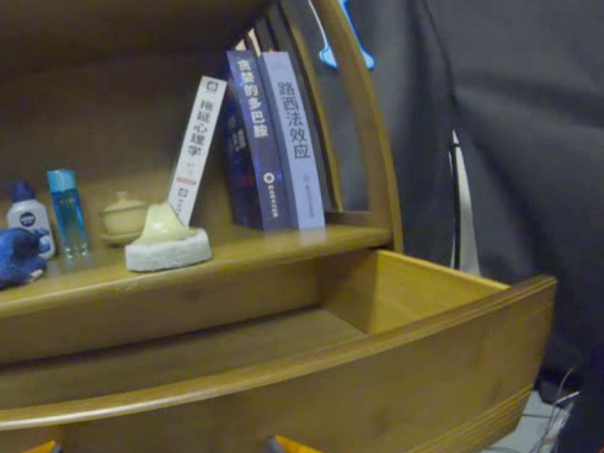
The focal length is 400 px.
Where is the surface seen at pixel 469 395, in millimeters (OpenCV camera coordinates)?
(99, 95, 190)

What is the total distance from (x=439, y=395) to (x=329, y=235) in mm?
243

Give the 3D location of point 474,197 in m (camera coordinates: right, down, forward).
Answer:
(0.524, -0.118, 1.132)

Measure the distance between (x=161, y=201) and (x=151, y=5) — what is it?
1.169 ft

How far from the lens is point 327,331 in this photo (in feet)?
1.374

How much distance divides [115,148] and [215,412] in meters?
0.576

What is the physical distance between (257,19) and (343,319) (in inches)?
19.58

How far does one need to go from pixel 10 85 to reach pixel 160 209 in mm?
462

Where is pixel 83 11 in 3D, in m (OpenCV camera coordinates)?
(-0.236, -0.335, 0.395)

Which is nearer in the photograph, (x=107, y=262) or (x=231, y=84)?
(x=107, y=262)

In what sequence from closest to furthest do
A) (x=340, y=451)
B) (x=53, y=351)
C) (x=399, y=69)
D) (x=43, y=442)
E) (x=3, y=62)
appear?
(x=43, y=442) < (x=340, y=451) < (x=53, y=351) < (x=3, y=62) < (x=399, y=69)

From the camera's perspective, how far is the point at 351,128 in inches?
34.69

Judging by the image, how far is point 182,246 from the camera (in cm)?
30.7

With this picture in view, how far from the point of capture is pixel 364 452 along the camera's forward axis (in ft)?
0.529

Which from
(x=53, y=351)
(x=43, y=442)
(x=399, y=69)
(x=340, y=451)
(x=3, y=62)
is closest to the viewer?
(x=43, y=442)

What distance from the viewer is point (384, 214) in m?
0.403

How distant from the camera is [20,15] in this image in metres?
0.341

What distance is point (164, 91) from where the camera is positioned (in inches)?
24.62

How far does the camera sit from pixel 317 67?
0.845m

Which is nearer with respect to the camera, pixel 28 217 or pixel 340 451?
pixel 340 451

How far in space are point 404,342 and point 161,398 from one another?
0.338 feet

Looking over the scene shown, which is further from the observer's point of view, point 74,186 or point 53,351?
point 74,186

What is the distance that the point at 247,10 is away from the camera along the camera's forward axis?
0.519m
